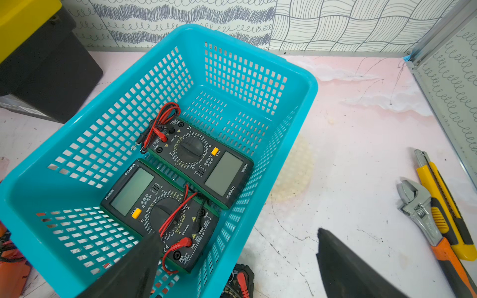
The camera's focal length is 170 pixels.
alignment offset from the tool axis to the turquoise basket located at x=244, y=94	Right by 13 millimetres, then up by 23 millimetres
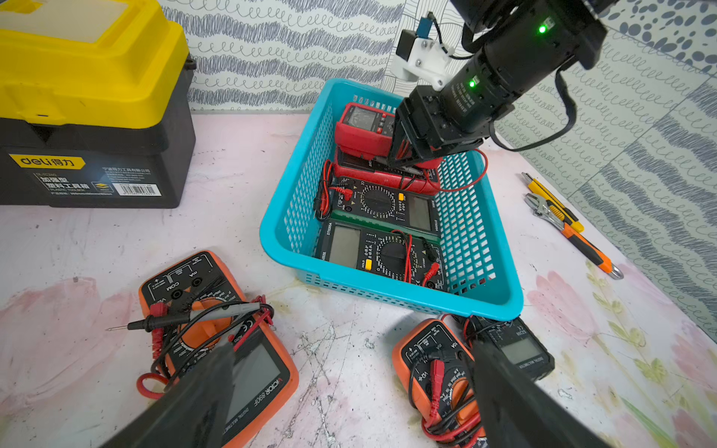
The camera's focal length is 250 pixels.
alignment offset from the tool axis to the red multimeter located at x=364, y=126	Right by 18 millimetres, then up by 29 millimetres
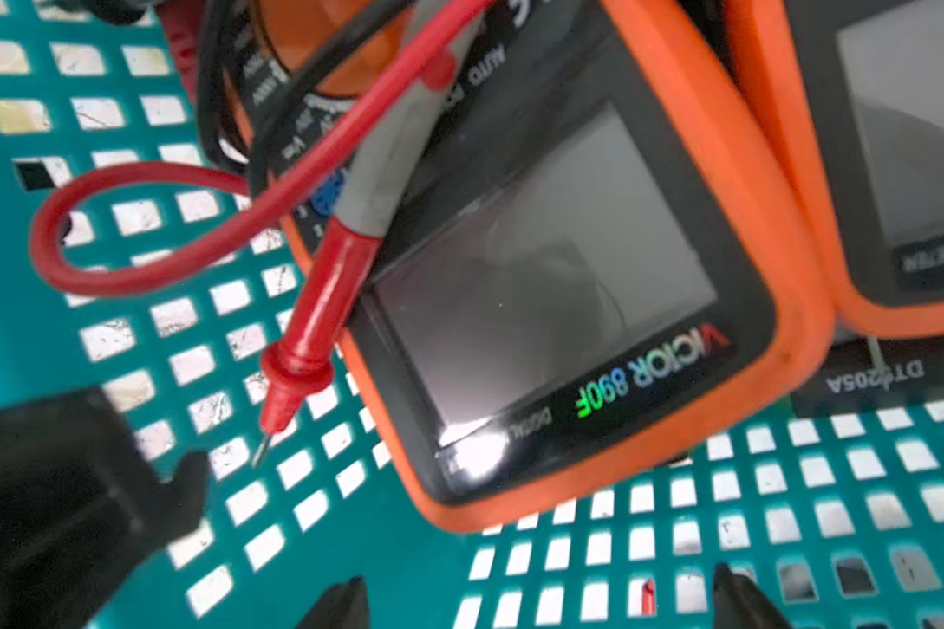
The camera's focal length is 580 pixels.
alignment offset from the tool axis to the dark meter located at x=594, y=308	Right by 9 millimetres, then up by 45 millimetres
